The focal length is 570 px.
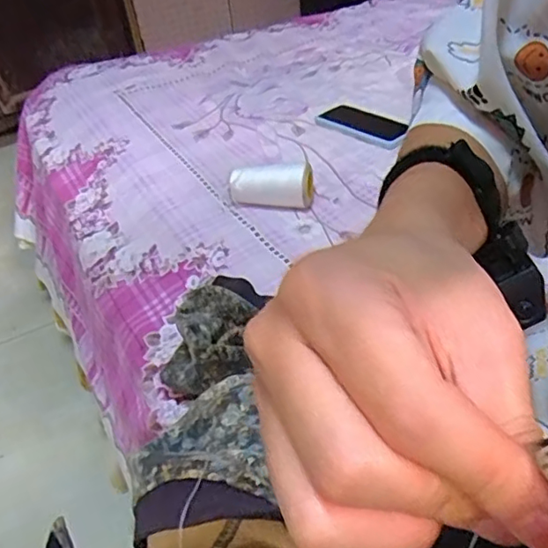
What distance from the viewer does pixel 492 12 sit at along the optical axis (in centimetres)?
30.3

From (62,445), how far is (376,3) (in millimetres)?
1257

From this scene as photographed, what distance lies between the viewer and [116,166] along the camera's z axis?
0.89 m

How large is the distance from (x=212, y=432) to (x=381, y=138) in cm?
59.6

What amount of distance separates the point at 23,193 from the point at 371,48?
788 millimetres

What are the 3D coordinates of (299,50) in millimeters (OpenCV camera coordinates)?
(57, -488, 1214)

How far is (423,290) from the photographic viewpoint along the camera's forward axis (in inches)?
6.32

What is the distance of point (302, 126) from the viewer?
0.95m

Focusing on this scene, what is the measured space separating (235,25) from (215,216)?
1.78 meters

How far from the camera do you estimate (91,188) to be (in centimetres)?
87.9

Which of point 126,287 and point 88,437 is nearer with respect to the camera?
point 126,287

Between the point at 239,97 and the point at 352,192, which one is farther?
the point at 239,97

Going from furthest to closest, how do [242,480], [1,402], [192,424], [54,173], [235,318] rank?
1. [1,402]
2. [54,173]
3. [235,318]
4. [192,424]
5. [242,480]

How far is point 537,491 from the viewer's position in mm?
126

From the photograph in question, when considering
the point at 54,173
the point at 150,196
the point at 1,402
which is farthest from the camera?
the point at 1,402

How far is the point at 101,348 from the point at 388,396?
669 mm

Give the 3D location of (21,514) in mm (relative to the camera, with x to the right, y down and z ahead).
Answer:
(-400, 379, 945)

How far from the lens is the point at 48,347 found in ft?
3.99

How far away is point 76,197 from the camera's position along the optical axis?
87.2 centimetres

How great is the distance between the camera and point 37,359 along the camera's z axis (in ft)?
3.94

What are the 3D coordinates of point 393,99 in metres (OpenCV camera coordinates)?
(0.214, -0.312, 0.996)

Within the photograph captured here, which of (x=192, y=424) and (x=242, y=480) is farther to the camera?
(x=192, y=424)

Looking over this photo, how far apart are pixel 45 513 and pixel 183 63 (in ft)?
2.84
